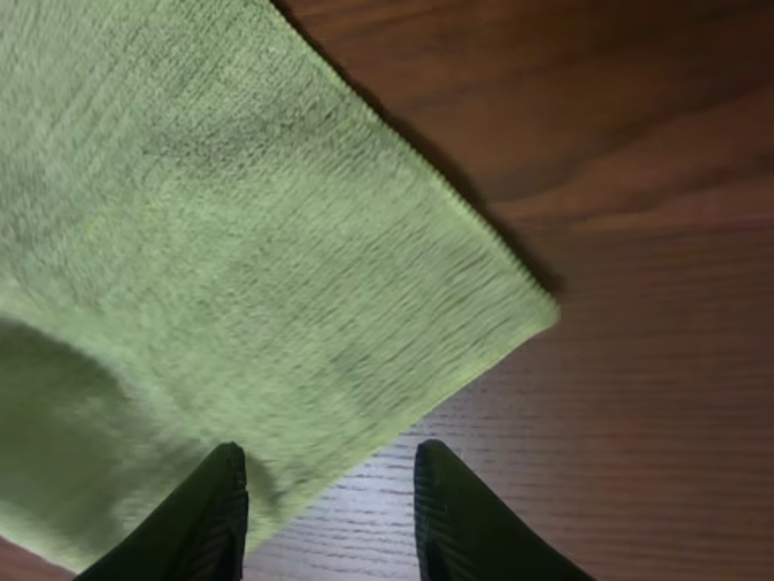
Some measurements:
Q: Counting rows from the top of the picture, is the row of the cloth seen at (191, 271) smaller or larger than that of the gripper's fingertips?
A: Smaller.
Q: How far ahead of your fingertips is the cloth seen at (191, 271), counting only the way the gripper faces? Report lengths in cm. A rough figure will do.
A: 13
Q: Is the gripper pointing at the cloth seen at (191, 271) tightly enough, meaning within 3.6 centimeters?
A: No.
